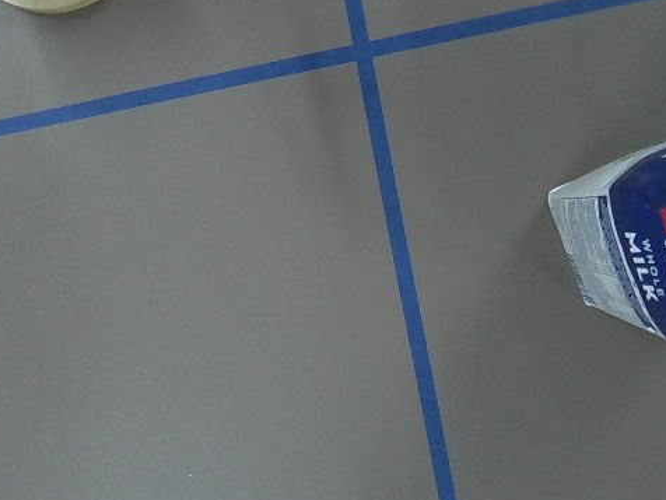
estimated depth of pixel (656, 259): 25.0 centimeters.
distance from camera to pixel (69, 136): 40.3 centimeters.
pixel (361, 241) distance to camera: 39.0 centimeters.
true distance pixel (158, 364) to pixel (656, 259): 28.6 centimeters.
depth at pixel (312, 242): 39.2 centimeters.
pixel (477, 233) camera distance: 38.3 centimeters.
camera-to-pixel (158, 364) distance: 40.4 centimeters.
